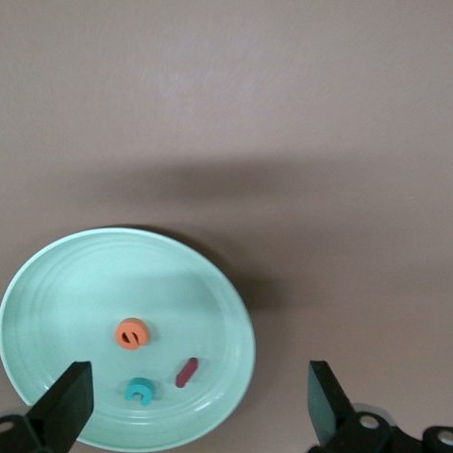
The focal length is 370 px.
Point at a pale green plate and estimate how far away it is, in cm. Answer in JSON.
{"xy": [43, 283], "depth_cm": 28.2}
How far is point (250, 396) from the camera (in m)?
0.322
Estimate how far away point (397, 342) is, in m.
0.306
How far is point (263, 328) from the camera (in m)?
0.303
